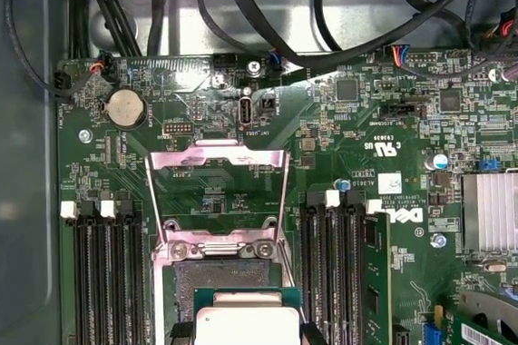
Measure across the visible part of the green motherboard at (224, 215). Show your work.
Real size ≈ 21.7 cm
Edges: (62, 215), (463, 215)
Apparent size = 463 - 62 = 401 px
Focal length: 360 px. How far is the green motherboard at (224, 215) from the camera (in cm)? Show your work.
Depth = focal length × real size / apparent size = 360 × 21.7 / 401 = 19.5 cm
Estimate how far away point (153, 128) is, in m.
0.20
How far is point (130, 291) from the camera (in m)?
0.20
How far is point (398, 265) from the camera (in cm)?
19.9
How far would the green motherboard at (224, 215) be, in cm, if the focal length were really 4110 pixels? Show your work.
Depth = focal length × real size / apparent size = 4110 × 21.7 / 401 = 222.4 cm
